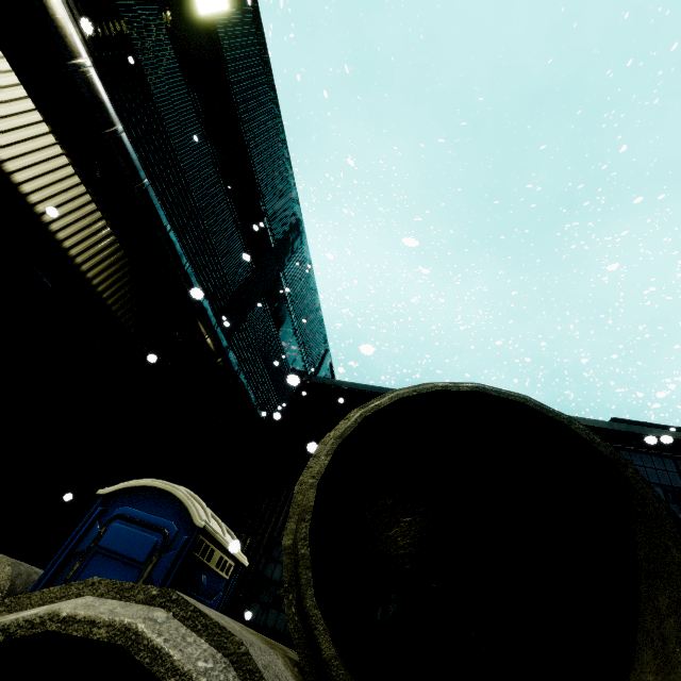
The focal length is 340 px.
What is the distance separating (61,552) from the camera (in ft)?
12.2

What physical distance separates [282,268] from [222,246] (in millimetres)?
3543

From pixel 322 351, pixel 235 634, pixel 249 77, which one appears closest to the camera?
pixel 235 634

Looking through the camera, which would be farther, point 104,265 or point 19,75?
point 104,265

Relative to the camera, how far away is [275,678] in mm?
1136

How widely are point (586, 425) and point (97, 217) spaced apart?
452 inches

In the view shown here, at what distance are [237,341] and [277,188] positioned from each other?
6090 mm

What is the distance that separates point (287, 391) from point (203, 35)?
12591mm

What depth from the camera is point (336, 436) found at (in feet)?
7.31

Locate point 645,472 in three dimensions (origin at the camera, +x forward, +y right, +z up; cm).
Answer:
(727, 651, -283)

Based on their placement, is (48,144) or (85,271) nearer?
(48,144)

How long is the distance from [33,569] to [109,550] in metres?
2.23

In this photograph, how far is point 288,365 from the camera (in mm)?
16078

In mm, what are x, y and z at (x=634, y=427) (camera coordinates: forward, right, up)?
(7719, 6669, -1966)

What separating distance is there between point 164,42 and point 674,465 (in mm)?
14608

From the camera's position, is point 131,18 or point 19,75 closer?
point 19,75

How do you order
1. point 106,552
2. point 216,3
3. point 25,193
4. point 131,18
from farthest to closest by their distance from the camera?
point 131,18, point 216,3, point 25,193, point 106,552

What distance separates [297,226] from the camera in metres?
14.6

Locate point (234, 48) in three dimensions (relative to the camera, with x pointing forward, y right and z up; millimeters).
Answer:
(9930, -3088, 8518)

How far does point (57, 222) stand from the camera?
607cm

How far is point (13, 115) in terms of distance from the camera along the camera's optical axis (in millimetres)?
5316

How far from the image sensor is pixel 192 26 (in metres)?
8.55

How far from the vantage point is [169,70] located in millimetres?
7926
